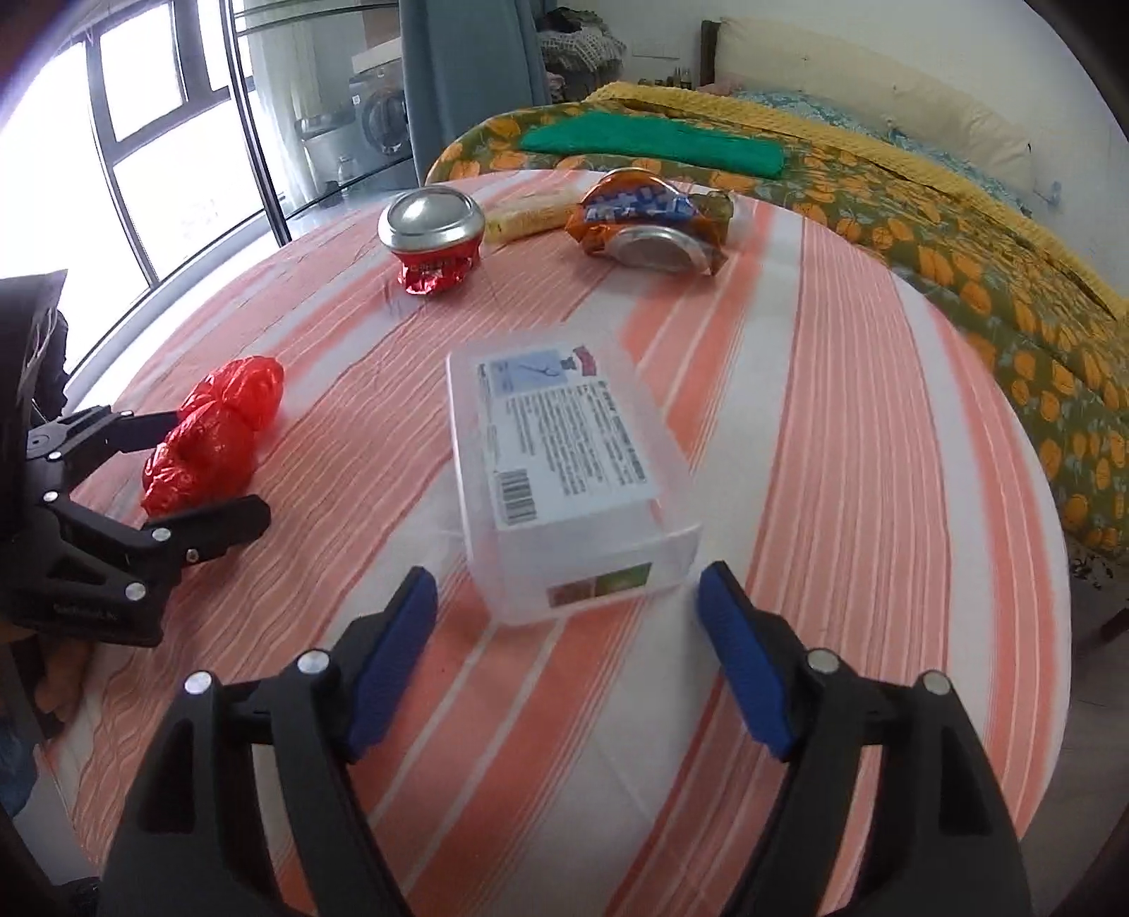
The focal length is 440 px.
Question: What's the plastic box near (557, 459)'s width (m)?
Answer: 0.058 m.

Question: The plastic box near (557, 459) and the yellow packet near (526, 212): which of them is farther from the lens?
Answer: The yellow packet.

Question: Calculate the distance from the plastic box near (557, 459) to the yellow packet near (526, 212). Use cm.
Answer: 22.7 cm.

